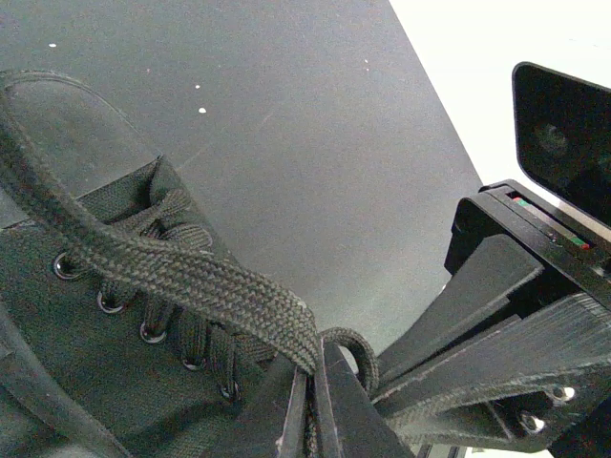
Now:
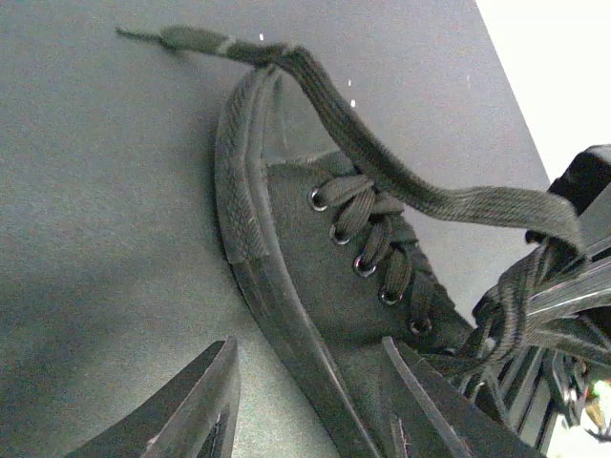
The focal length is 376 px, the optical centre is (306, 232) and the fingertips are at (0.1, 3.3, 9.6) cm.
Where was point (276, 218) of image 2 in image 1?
[9, 305]
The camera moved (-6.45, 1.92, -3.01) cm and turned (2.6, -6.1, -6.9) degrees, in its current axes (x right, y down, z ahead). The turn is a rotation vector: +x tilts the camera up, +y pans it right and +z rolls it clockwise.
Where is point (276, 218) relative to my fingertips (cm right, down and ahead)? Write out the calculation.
Match in image 1: (9, 305)
Lens distortion: small
With the camera's turn undone = (9, 305) rotated by (-2.6, 6.1, 6.9) degrees = (60, 285)
Disparity in x = 60 − 276 = -216 px
Pixels from centre = 60 − 306 = -246 px
Depth = (focal length × move right − pixels from centre × move ahead) ÷ disparity = (376 × (-6.45) − (-246) × (-3.01)) ÷ (-216) = (-2425.2 − 740.46) ÷ (-216) = -3165.66 ÷ (-216) = 14.7 cm
Right of the camera = (x − centre x) × depth ÷ focal length = (276 − 306) × 14.7 ÷ 376 = -1.2 cm
Down from the camera = (y − centre y) × depth ÷ focal length = (218 − 232) × 14.7 ÷ 376 = -0.5 cm
From the fingertips = (right, down, depth) − fingertips = (-1.2, -0.5, 14.7) − (0.1, 3.3, 9.6) = (-1.3, -3.8, 5.1) cm
If I closed now, would that point be between the fingertips? no
